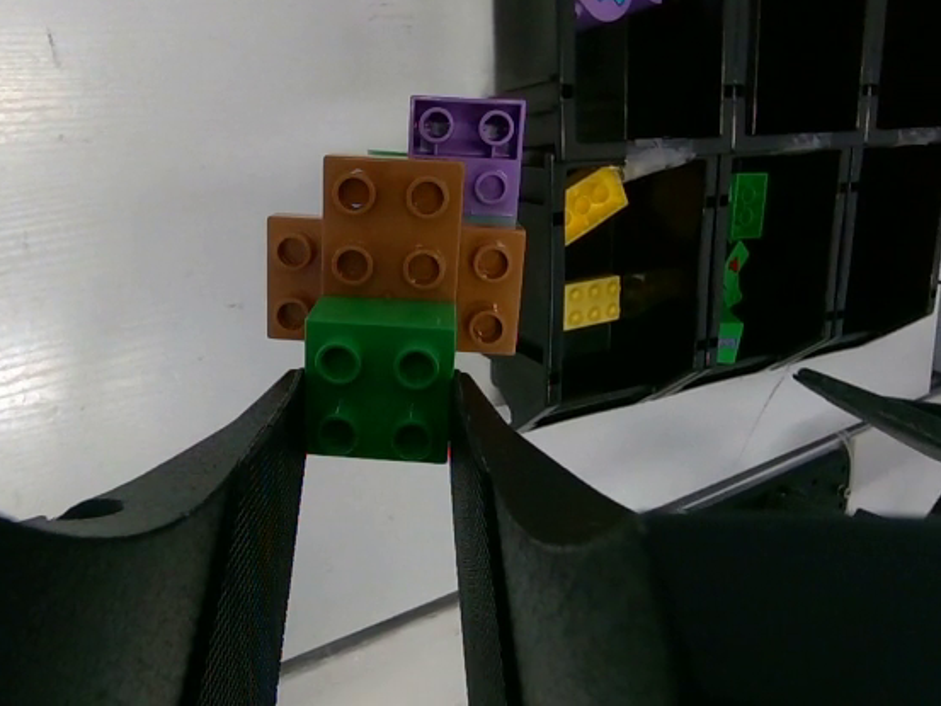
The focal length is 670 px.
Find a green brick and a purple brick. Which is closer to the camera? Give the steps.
Green brick: at (378, 356), depth ≈ 13.6 cm
Purple brick: at (450, 128), depth ≈ 17.7 cm
Depths: 13.6 < 17.7
Closer: green brick
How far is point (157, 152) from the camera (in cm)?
33.5
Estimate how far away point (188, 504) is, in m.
0.08
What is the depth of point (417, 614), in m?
0.46
